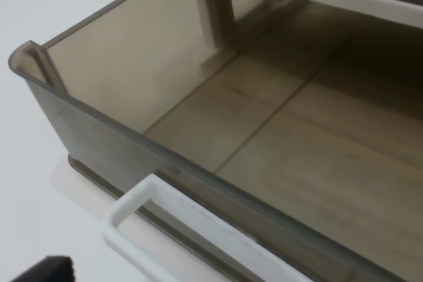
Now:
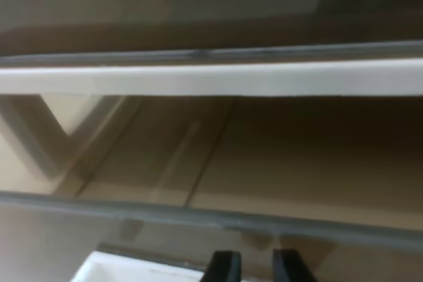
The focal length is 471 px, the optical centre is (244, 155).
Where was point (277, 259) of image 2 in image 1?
on the gripper
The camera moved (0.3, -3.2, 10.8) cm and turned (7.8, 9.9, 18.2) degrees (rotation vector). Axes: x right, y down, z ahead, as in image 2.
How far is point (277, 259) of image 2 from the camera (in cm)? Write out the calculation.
In image 1: it moves with the camera, so can't triangulate
Depth ≈ 11.1 cm
